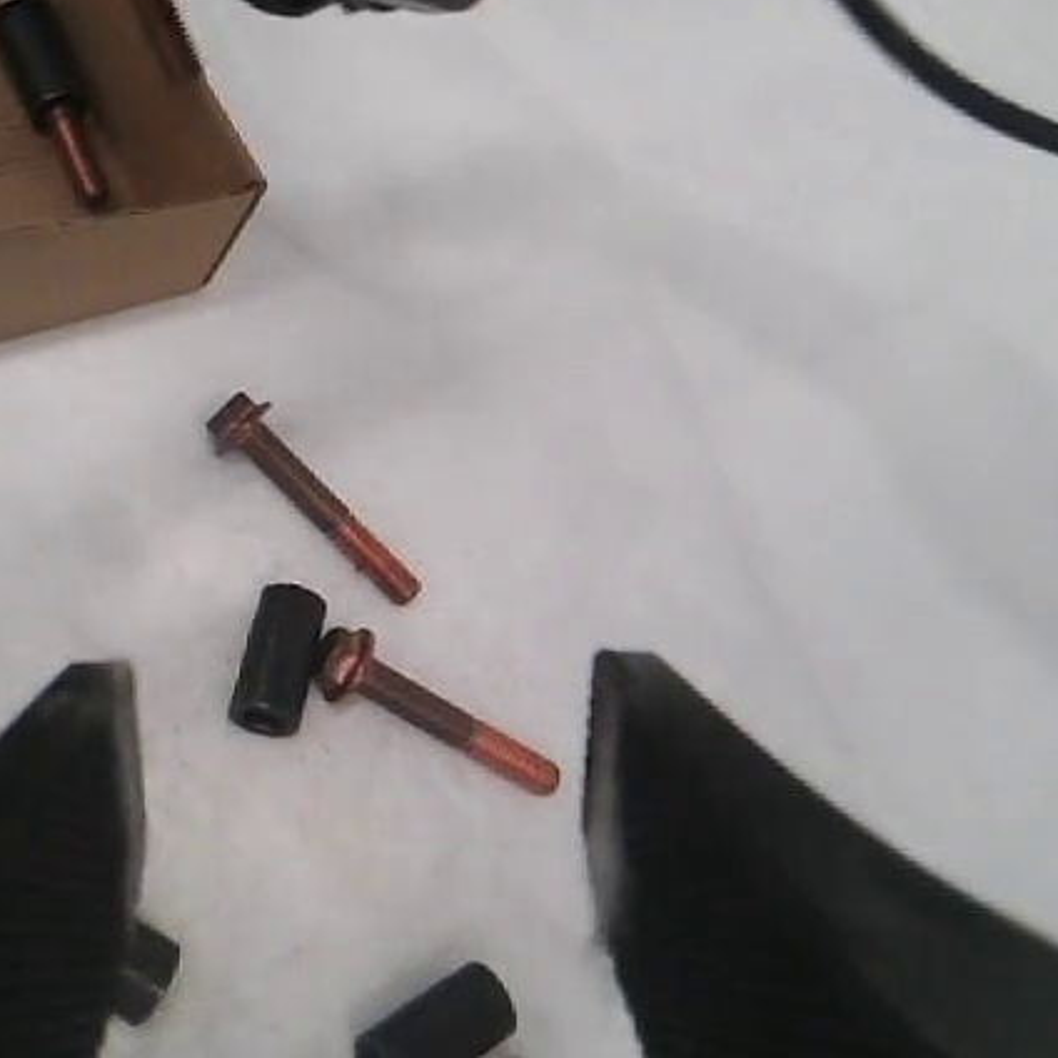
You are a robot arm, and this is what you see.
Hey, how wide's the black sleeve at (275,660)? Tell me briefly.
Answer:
Best guess: 17 millimeters.
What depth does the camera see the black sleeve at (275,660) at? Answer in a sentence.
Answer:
It's about 294 millimeters away.
